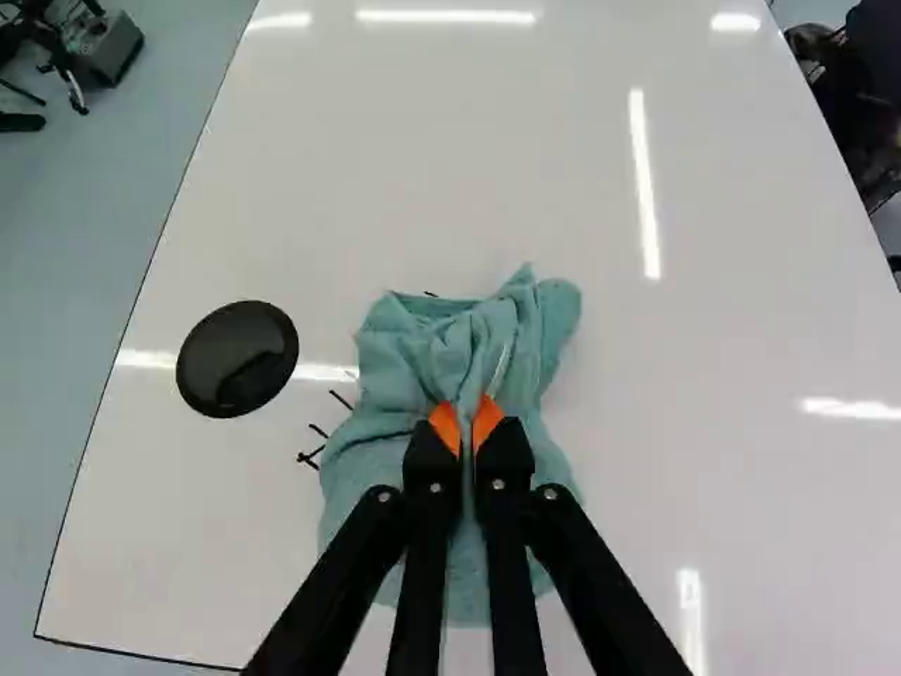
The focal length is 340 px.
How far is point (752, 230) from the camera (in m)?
0.267
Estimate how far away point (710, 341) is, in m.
0.238
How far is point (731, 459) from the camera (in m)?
0.213
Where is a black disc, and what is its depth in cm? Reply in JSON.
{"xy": [240, 355], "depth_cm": 24.4}
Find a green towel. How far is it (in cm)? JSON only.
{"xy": [430, 351], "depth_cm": 17.1}
